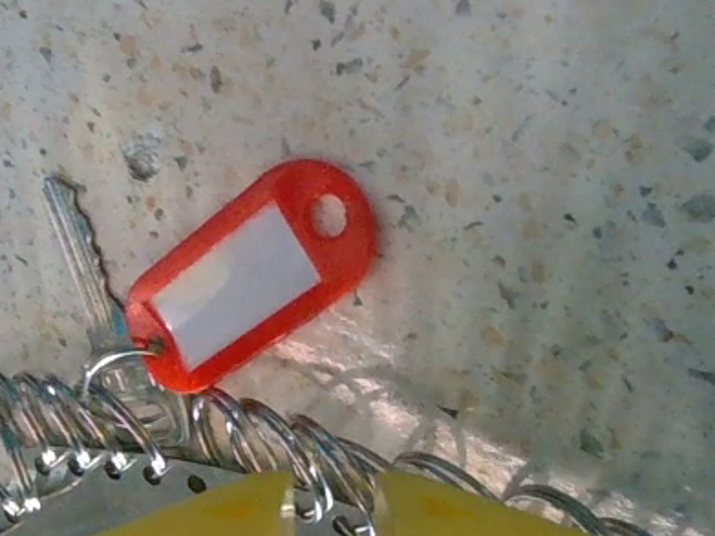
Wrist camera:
measured depth of the keys @ 77,251 ... 13 centimeters
straight-line distance the keys @ 77,251 to point 302,42 ... 6 centimeters
the red tag @ 253,271 z distance from camera ... 11 centimeters
point 456,407 observed depth ... 11 centimeters
depth to point 458,388 ... 11 centimeters
